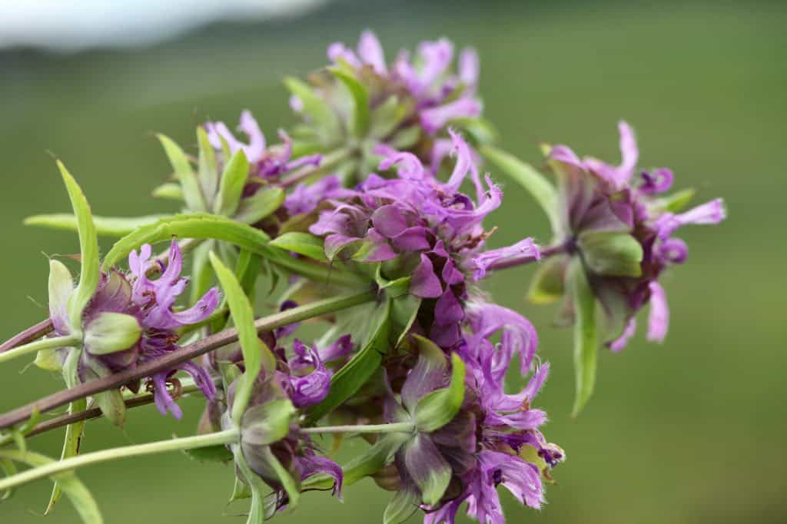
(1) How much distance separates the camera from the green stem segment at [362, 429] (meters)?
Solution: 0.20 m
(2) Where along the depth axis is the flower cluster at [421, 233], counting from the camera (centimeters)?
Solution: 22 cm
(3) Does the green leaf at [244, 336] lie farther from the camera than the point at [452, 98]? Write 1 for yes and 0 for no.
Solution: 0
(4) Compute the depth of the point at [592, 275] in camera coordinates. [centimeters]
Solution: 27 cm
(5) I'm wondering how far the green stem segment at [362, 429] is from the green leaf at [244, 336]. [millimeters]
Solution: 22 mm
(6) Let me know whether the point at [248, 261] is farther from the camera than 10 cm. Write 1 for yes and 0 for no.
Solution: 1
